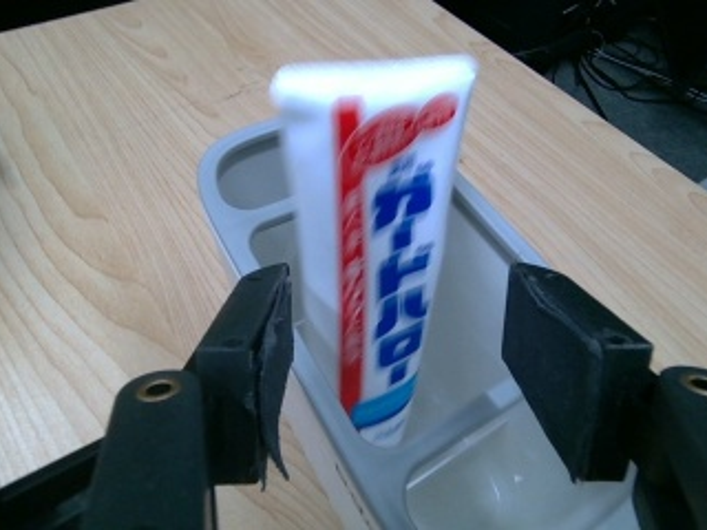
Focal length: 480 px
camera to the spot at pixel (398,36) distance pls
Measure in m. A rough figure will do.
Roughly 0.41 metres from the viewpoint.

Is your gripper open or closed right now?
It is open

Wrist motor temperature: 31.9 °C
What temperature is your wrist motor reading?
My wrist motor is reading 31.9 °C.

Compare the spot at pixel (376,502) with the caddy at (246,175): which one is closer to the camera?
The spot at pixel (376,502) is in front.

Does the spot at pixel (264,43) or the spot at pixel (701,261) sit farther from the camera?
Looks like the spot at pixel (264,43).

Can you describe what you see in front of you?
A white tube with red and blue markings and Japanese lettering stands in a grey divided container on a light wood-grain surface. Two black gripper fingers reach in from the lower left and right, and some dark cables are visible in the top right background.

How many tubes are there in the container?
Just one

